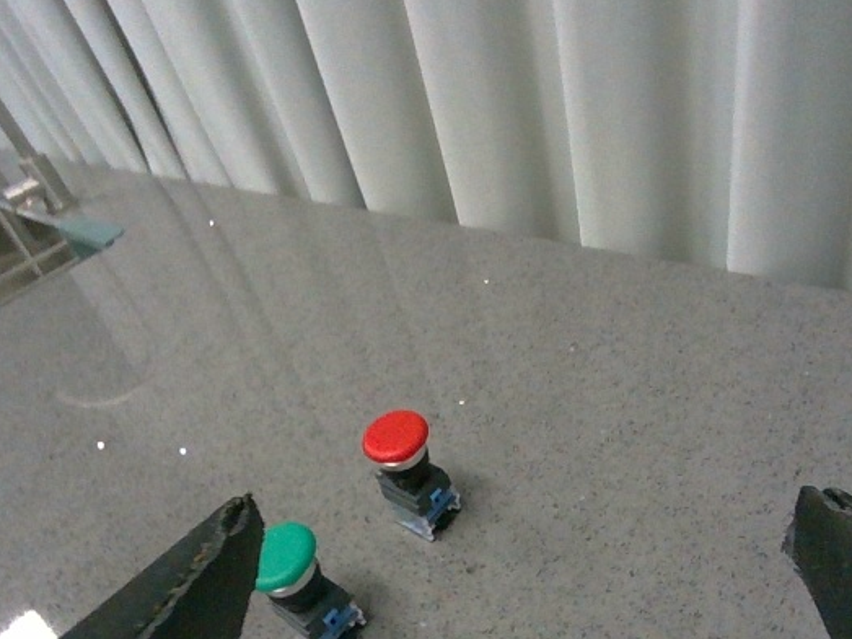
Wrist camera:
Question: Which side border of the image, right or left, has less space between it and the green-capped button at (285,555)?
(A) left
(B) right
Answer: (A)

Question: If the image is read out row by row starting from the top, is the green-capped button at (285,555) reached after the red button at (398,432)?
(A) no
(B) yes
Answer: (B)

Question: If the green-capped button at (285,555) is the target, is a rightward correction in the camera view the wrong move?
(A) no
(B) yes
Answer: (B)

